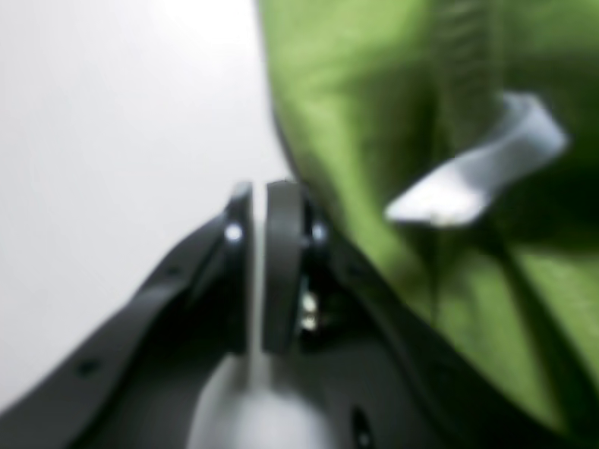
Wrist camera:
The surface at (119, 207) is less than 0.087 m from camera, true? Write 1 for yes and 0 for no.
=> 0
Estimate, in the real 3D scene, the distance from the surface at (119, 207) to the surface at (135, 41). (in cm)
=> roughly 5.1 cm
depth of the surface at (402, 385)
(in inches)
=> 2.5 in, roughly.
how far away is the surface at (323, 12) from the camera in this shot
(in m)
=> It's 0.119 m away.
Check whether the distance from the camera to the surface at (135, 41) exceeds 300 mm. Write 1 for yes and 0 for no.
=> 0
